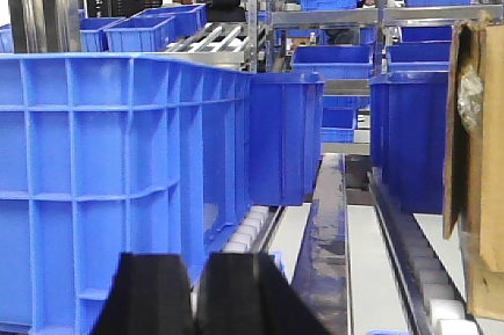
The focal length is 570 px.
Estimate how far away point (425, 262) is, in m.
0.524
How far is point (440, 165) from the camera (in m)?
0.691
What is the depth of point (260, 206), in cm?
74.3
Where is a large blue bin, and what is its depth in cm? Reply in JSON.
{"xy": [285, 99], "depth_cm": 71.4}
